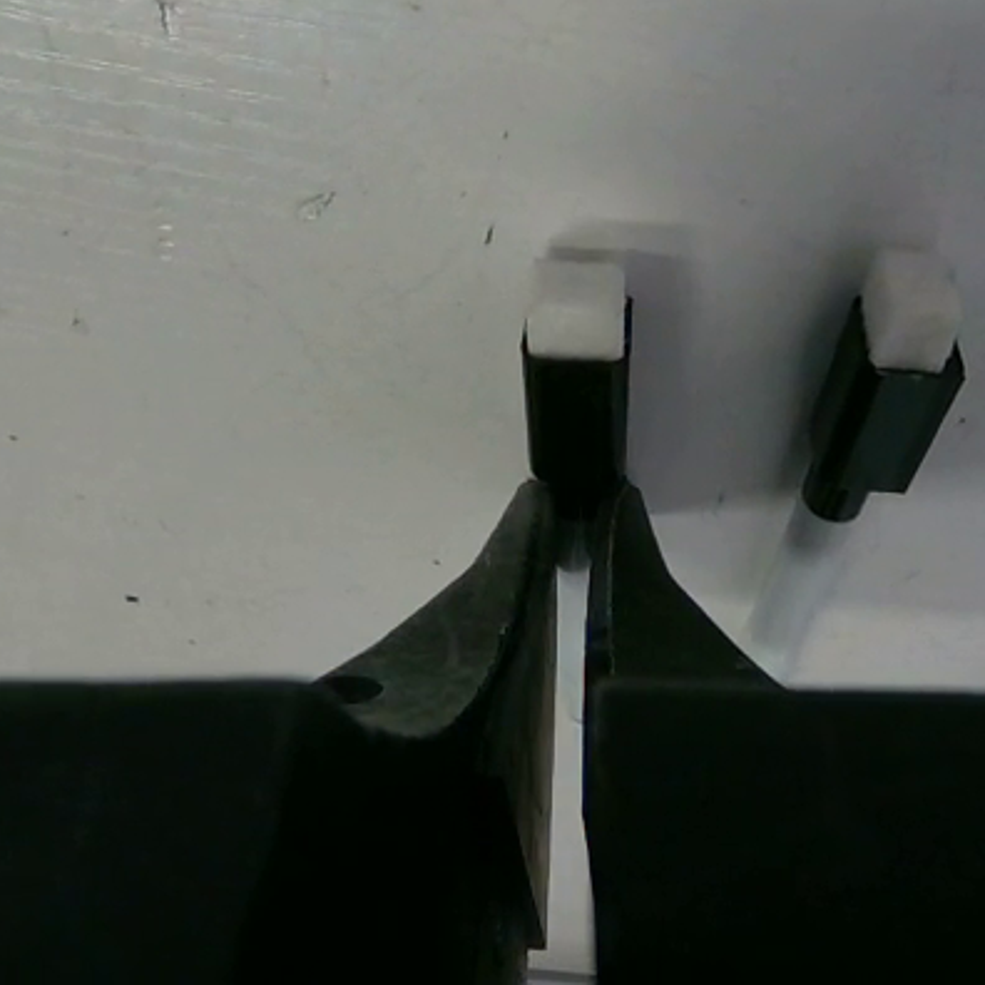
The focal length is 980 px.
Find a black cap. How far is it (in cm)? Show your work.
Location: (575, 401)
Edges: (528, 411), (625, 411)
Size in pixels = 625 - 528 = 97 px
Physical size: about 1.2 cm
Depth = focal length * physical size / size in pixels = 980 * 1.2 / 97 = 12.1 cm
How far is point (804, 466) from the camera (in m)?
0.143
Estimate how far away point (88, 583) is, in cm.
17.7
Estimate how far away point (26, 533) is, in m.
0.166
